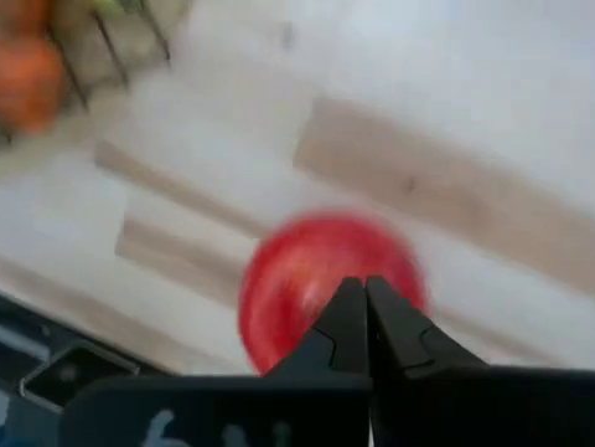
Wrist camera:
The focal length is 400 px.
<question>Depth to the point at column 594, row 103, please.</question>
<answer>179 millimetres</answer>
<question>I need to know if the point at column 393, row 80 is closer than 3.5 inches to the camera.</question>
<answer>no</answer>
